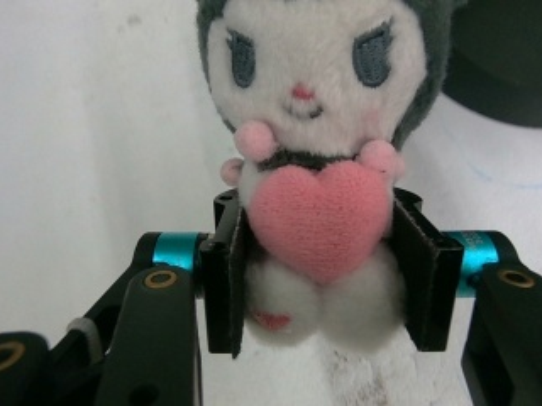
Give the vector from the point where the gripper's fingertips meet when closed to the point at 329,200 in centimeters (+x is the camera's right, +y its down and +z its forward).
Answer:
(0.2, -0.7, -3.5)

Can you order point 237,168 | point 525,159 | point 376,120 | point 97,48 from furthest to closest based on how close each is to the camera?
point 97,48, point 525,159, point 237,168, point 376,120

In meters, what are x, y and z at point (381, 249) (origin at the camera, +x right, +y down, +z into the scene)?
(0.027, 0.011, 0.089)

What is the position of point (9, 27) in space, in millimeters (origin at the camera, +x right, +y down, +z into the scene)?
(-172, -115, 242)

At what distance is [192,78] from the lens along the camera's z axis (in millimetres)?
217

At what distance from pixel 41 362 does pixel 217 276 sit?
3.2 centimetres

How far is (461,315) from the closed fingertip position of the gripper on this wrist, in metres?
0.107

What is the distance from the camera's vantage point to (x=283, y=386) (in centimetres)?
16.9

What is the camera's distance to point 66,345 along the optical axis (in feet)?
0.201

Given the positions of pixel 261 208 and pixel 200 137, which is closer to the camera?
pixel 261 208

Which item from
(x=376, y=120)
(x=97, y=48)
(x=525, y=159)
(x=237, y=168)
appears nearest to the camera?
(x=376, y=120)

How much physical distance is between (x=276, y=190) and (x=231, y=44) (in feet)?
0.105

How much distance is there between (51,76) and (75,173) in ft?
0.227

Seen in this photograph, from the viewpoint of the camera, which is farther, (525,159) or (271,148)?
(525,159)

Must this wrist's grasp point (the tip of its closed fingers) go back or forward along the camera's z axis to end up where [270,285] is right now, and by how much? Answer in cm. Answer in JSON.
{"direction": "back", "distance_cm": 2.6}

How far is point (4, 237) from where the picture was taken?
20.3 centimetres

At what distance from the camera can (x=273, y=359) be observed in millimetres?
172

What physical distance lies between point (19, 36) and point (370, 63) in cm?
26.1

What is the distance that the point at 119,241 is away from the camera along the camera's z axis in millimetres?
196

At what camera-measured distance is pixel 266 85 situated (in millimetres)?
77

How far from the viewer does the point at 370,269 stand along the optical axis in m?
0.085

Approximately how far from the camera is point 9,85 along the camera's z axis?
0.230m

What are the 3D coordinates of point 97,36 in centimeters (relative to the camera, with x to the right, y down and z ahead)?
(-11.0, -10.6, 23.3)

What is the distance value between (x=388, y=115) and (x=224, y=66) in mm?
37

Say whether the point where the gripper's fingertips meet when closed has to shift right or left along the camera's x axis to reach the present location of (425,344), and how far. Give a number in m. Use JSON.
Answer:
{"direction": "right", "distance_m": 0.024}

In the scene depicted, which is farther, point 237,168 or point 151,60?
point 151,60

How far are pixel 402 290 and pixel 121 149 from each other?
0.178 meters
